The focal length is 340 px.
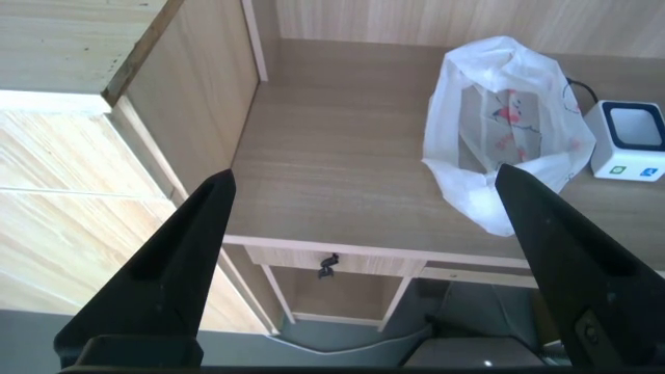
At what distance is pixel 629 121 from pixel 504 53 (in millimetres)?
211

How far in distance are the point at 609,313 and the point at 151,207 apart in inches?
16.44

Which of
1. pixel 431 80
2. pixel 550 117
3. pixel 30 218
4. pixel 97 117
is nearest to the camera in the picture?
pixel 97 117

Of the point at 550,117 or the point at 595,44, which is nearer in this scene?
the point at 550,117

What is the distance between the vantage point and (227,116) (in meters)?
0.512

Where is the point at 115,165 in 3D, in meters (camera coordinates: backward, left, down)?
(-0.332, 0.208, -0.028)

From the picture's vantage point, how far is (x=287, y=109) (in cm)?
61.4

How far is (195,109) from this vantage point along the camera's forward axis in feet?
1.341

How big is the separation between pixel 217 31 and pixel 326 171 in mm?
245

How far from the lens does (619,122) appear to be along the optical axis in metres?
0.521

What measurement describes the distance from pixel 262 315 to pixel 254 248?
1.208 ft

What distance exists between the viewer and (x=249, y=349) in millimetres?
1031

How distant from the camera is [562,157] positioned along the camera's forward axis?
1.364ft

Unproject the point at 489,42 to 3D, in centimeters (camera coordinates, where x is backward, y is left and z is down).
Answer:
(-55.1, -25.4, -24.5)

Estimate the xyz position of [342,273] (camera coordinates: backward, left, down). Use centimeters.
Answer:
(-106.1, -3.3, 24.4)

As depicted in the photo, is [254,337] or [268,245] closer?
[268,245]

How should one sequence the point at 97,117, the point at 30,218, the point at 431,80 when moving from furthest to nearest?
1. the point at 431,80
2. the point at 30,218
3. the point at 97,117

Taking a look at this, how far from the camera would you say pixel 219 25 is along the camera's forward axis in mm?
456

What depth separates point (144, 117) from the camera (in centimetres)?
30.9

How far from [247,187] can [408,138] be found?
10.82 inches

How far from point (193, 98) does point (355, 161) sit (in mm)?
256

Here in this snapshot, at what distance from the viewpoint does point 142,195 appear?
37.6 centimetres

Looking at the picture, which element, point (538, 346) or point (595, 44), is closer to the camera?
point (595, 44)
